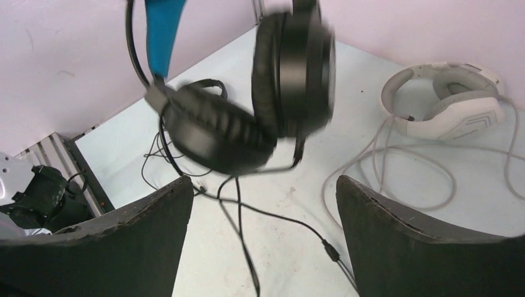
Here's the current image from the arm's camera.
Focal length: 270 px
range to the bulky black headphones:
198 mm
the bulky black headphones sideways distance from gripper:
left by 29 mm
